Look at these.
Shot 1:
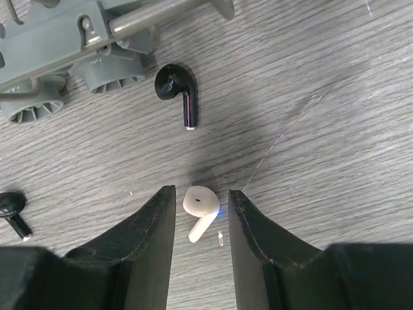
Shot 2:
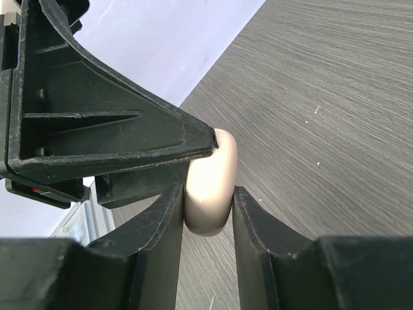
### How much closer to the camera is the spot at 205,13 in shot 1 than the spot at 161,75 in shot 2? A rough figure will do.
40cm

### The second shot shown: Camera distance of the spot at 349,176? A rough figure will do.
about 26cm

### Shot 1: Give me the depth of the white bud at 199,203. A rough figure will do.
about 16cm

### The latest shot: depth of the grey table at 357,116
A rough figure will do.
about 28cm

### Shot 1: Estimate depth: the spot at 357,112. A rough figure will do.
about 14cm

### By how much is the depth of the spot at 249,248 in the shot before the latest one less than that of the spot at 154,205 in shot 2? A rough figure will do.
3cm

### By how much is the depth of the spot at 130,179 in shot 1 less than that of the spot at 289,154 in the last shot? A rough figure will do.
14cm

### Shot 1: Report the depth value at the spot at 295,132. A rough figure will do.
about 15cm

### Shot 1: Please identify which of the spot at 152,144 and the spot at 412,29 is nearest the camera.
the spot at 412,29

